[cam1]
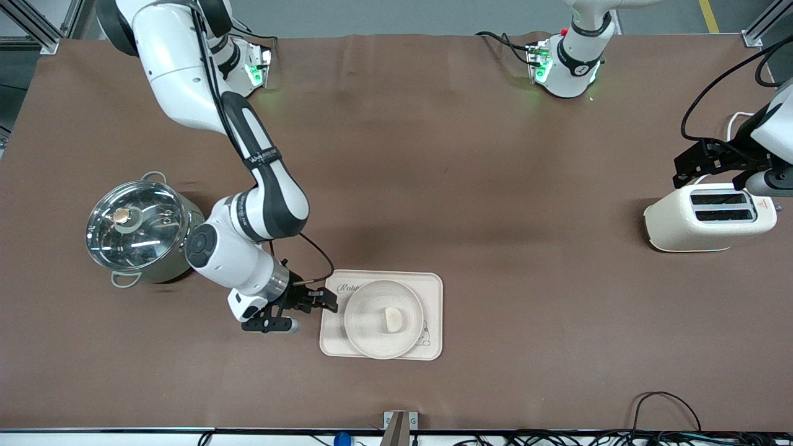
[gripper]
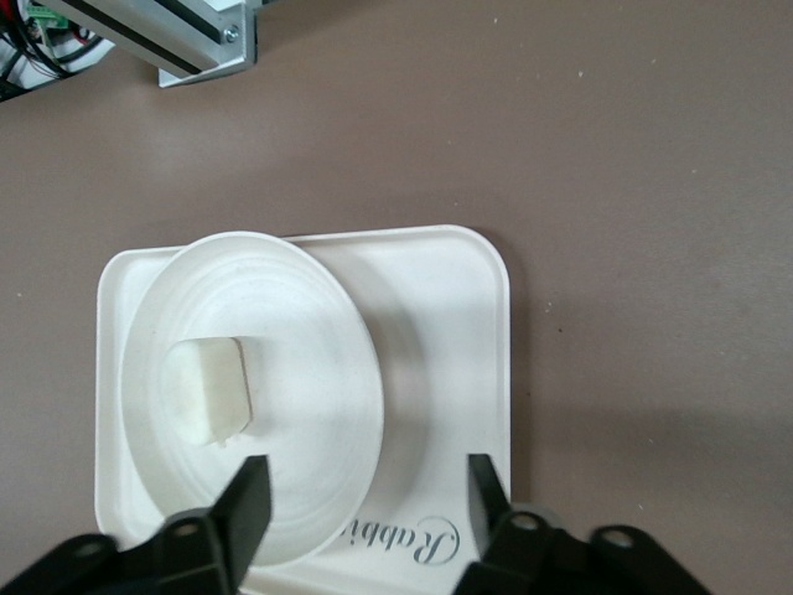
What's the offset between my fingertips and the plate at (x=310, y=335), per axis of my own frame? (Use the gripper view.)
4.2cm to the left / 2.3cm up / 12.9cm forward
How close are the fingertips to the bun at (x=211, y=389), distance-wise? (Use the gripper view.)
about 15.0cm
